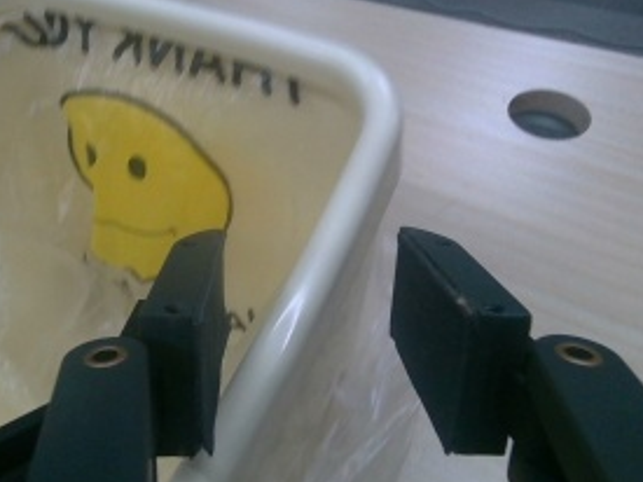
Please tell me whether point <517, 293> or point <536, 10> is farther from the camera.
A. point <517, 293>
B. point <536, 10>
B. point <536, 10>
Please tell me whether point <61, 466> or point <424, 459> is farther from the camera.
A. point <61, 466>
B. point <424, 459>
B. point <424, 459>
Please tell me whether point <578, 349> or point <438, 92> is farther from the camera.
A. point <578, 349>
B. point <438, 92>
B. point <438, 92>
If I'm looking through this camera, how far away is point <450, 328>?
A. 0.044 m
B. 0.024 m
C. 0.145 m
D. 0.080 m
D. 0.080 m
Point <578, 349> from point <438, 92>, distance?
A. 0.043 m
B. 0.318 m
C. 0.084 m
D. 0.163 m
B. 0.318 m
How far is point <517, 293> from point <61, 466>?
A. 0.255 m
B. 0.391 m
A. 0.255 m
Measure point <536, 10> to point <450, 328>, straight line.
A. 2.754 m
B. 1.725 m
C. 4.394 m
B. 1.725 m
